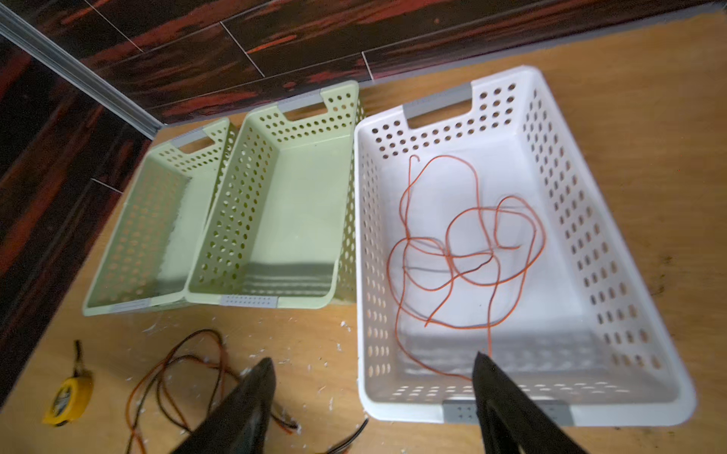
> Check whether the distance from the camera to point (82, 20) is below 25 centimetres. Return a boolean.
False
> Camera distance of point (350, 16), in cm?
40.5 centimetres
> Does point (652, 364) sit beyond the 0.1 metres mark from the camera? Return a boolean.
True
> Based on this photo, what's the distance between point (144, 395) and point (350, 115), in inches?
19.7 inches
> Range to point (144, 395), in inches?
14.7 inches
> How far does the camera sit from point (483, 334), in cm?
25.8 centimetres
